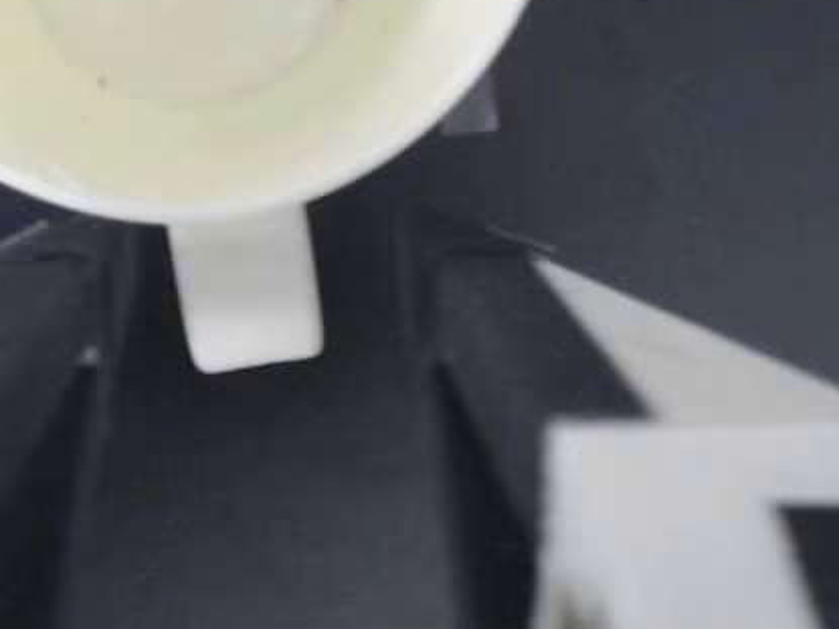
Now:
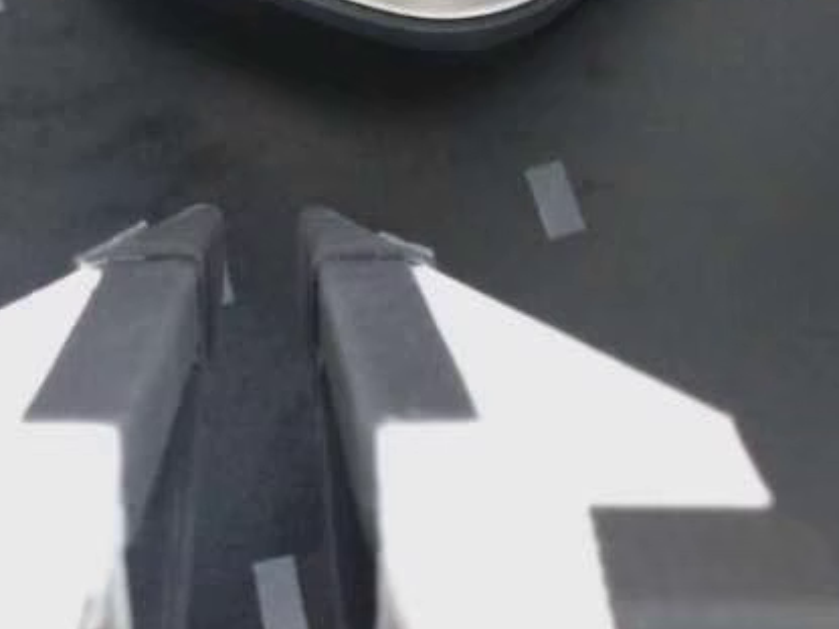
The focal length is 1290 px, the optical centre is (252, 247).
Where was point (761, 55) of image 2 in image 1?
out of view
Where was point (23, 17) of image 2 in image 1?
out of view
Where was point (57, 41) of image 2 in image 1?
out of view
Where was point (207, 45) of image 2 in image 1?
out of view
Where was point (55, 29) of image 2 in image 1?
out of view
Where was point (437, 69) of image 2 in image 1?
out of view
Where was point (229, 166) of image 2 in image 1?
out of view
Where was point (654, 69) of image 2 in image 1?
out of view
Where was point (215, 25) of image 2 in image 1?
out of view
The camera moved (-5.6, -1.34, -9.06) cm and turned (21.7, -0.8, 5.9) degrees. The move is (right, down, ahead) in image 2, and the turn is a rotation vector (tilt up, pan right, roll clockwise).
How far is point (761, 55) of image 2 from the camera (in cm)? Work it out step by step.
Match in image 1: out of view, so can't triangulate
Estimated depth ≈ 33.4 cm
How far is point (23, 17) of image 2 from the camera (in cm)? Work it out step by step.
Match in image 1: out of view, so can't triangulate
Estimated depth ≈ 33.4 cm
